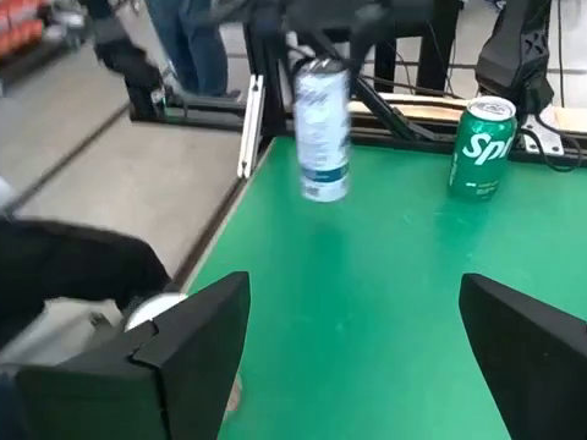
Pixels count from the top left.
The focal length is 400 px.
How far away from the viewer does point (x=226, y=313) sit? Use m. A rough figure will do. Depth: 0.09 meters.
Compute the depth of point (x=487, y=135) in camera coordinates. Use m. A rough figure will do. 0.44 meters or so.
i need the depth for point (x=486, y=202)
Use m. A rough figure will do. That's 0.51 meters.
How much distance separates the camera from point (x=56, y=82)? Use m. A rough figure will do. I'd estimate 2.98 meters.
